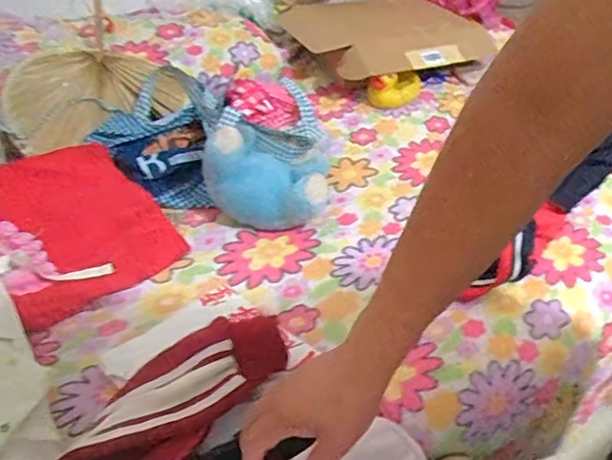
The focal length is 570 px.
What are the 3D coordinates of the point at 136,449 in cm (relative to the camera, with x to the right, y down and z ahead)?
(-15.2, 19.7, 53.4)

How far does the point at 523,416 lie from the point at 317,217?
1.344ft

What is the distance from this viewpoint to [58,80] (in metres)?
1.02

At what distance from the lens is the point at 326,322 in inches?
29.21

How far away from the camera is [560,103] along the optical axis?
0.964ft

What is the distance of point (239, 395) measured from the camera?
1.931ft

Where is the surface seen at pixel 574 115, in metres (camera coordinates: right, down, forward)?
(0.145, -0.062, 0.296)

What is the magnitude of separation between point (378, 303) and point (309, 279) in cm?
41.7

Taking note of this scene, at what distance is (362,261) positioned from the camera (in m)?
0.83

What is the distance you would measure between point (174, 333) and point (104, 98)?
52.0cm

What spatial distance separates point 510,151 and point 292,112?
69.6 cm

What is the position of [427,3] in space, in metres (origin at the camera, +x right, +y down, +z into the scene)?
(0.318, -0.593, 1.456)

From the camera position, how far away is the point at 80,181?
0.93m

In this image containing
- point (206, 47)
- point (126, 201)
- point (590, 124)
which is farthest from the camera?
point (206, 47)

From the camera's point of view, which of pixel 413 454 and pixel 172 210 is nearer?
pixel 413 454

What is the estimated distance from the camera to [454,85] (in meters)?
1.28

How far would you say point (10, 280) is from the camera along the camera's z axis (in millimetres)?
740

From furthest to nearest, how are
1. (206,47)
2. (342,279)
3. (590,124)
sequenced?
(206,47), (342,279), (590,124)

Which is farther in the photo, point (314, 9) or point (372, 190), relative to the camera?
point (314, 9)

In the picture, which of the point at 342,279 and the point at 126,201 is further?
the point at 126,201

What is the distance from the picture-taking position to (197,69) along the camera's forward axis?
3.690 ft

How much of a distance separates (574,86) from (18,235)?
769 millimetres

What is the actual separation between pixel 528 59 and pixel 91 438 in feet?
1.57
